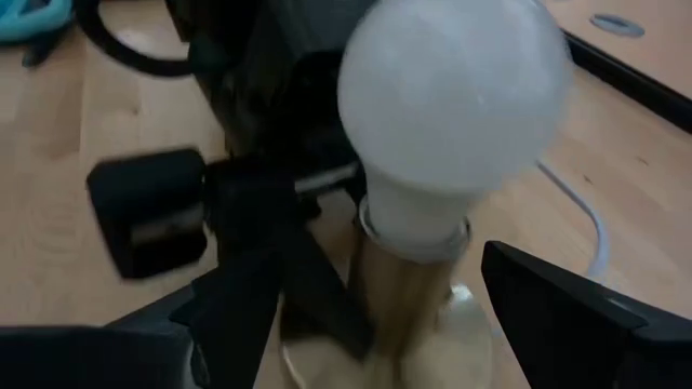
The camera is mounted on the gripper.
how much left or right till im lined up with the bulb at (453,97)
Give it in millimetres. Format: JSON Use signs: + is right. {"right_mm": 12}
